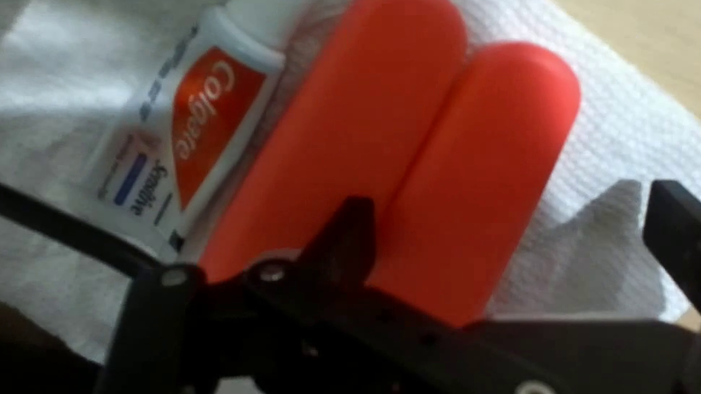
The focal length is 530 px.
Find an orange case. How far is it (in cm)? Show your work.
Location: (462, 177)
Edge pixels: (421, 148), (536, 207)
Apparent size = sqrt((536 - 421)**2 + (207 - 148)**2) = 129 px
True size ~ 3.8 cm
Depth = focal length * true size / apparent size = 530 * 3.8 / 129 = 15.6 cm
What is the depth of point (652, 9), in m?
0.166
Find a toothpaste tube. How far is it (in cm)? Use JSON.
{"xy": [194, 126], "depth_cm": 15.9}
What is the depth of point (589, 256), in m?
0.189
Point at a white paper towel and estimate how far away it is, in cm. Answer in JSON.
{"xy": [614, 126], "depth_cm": 17.7}
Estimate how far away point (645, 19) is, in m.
0.167
